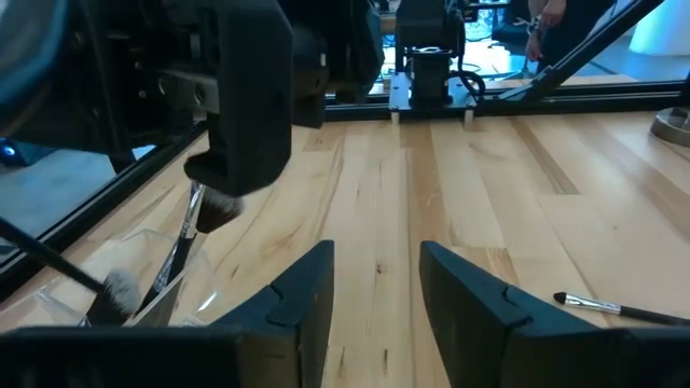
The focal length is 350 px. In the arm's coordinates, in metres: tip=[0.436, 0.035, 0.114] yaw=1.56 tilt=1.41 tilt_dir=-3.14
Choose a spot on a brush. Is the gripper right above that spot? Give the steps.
Brush: pixel (113, 307)
Going straight down, the gripper lands: below the picture
Offset right in the picture ≈ -0.107 m
Offset up in the picture ≈ 0.014 m
Picture right, in the arm's axes = (cos(yaw), sin(yaw)) = (cos(1.56), sin(1.56)) = (0.011, 1.000)
Picture up, in the arm's axes = (-sin(yaw), cos(yaw)) = (-1.000, 0.011)
Move = offset right × picture right + offset up × picture up = -0.107 × (0.011, 1.000) + 0.014 × (-1.000, 0.011) = (-0.015, -0.107) m
Goal = tip + move = (0.436, 0.035) + (-0.015, -0.107) = (0.421, -0.072) m
Length of the move = √((-0.015)² + (-0.107)²) = 0.108 m
Lined up (within 0.02 m)? 0.108 ≥ 0.02, so no
